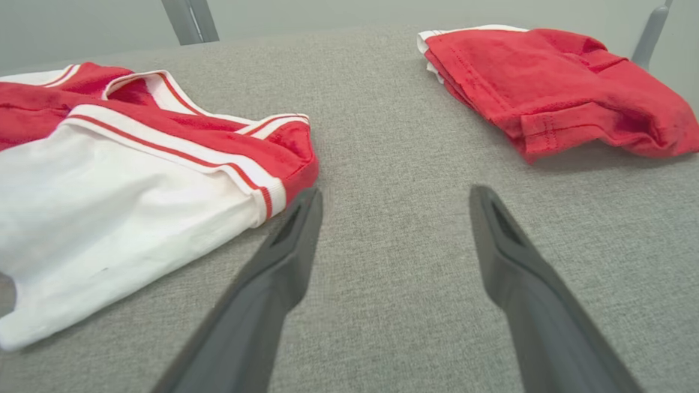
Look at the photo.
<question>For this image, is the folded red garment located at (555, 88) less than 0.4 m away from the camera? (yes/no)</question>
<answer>yes</answer>
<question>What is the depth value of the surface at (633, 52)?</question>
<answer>0.776 m</answer>
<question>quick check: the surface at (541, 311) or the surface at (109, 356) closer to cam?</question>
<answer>the surface at (541, 311)</answer>
